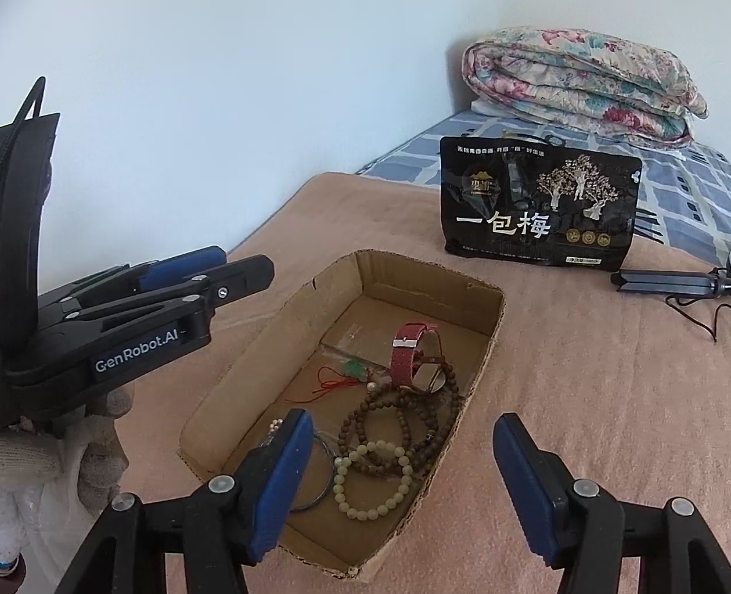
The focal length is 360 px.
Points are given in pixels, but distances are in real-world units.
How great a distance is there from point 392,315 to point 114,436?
0.286 metres

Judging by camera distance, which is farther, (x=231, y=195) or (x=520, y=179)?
(x=231, y=195)

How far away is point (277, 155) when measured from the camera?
22.06 inches

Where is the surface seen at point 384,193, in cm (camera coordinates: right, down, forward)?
(3.0, -17.2, 57.6)

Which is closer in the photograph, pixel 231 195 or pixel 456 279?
pixel 456 279

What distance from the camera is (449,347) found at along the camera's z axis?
0.329 metres

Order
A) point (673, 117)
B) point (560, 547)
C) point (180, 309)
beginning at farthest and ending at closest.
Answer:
point (673, 117), point (180, 309), point (560, 547)

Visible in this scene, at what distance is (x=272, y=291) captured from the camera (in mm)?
439

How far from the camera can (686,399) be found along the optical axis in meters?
0.229

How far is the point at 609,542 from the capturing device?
0.048 metres

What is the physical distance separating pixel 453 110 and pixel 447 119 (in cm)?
5.6

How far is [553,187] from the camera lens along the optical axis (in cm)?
34.7

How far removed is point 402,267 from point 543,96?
87.0 centimetres

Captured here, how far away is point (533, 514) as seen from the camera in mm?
70

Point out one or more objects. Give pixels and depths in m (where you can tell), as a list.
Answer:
- black snack bag (539,208): 0.370 m
- open cardboard box (489,313)
- pale bead bracelet (373,478)
- red-strap watch (411,353): 0.256 m

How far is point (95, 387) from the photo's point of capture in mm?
93

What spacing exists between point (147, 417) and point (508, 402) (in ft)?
1.217

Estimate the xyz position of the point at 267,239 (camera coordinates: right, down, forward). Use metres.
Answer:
(-0.152, -0.089, 0.532)
